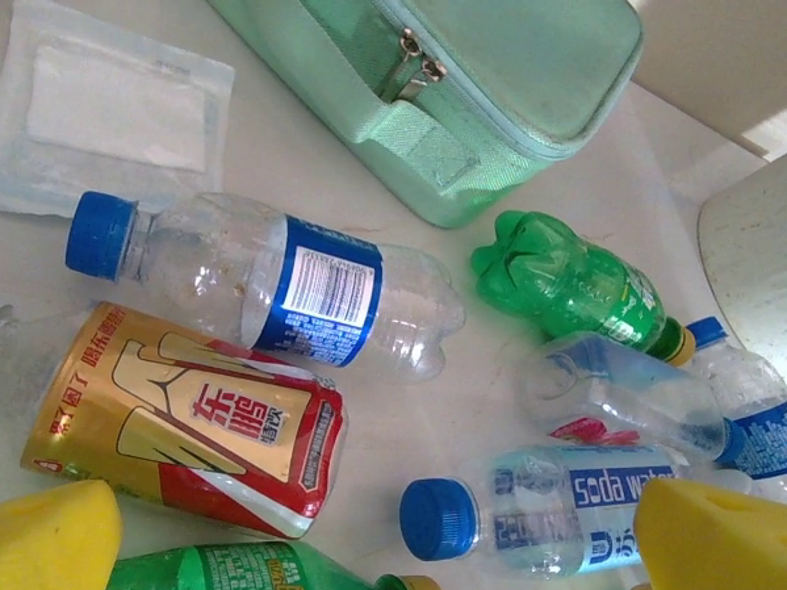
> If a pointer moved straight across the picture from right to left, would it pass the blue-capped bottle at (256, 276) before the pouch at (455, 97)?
no
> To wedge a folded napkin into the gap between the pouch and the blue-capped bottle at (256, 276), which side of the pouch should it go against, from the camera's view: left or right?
left
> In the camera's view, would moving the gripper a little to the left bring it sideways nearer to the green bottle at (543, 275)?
no
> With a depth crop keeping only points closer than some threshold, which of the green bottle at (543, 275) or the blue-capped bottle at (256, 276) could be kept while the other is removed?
the blue-capped bottle
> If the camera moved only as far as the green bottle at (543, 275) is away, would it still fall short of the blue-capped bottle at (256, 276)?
no
